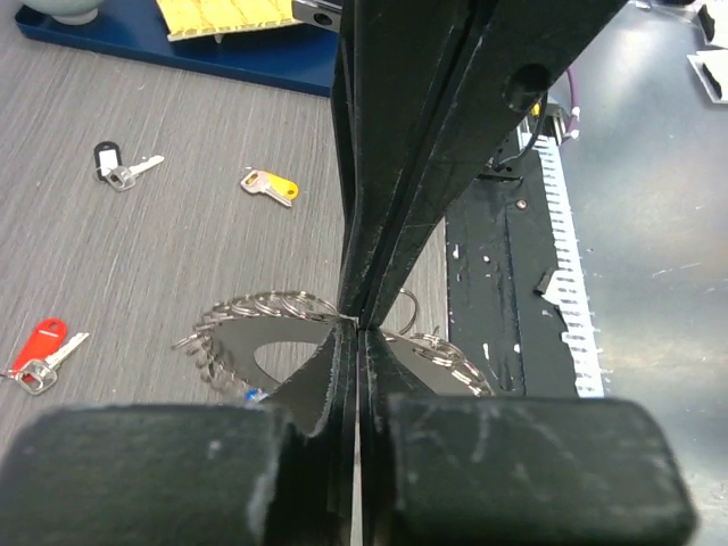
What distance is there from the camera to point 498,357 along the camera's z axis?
36.7 cm

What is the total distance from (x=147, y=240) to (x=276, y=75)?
0.22m

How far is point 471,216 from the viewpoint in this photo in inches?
16.90

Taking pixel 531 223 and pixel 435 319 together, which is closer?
pixel 435 319

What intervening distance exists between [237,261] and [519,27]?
0.33 m

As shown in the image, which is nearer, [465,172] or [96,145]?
[465,172]

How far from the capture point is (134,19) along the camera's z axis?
49.8cm

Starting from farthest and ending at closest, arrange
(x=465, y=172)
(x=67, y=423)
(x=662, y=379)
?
(x=662, y=379) > (x=465, y=172) > (x=67, y=423)

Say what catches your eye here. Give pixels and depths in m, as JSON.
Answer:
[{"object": "black key", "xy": [114, 168], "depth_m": 0.405}, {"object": "yellow key", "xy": [271, 185], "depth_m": 0.415}, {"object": "red key", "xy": [40, 353], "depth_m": 0.326}]

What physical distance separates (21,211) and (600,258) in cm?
52.3

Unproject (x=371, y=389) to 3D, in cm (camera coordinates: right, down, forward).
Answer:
(0.1, 2.2, 8.8)

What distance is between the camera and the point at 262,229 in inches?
15.67

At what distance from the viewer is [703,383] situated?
0.37 meters

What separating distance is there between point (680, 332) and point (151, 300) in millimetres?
456

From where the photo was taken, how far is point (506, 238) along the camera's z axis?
422 millimetres

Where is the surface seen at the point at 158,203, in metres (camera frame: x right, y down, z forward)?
(-0.185, -0.065, 0.399)

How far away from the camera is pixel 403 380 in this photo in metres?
0.09

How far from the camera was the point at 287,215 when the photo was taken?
16.03 inches
